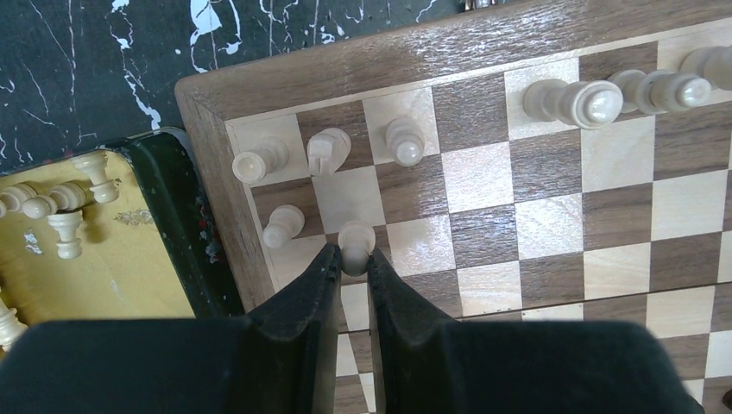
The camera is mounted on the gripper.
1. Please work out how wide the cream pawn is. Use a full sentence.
A grasp on the cream pawn requires a jaw opening of about 1.3 cm.
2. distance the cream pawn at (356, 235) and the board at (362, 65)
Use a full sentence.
A string stretched from the cream pawn to the board would measure 7.3 cm.
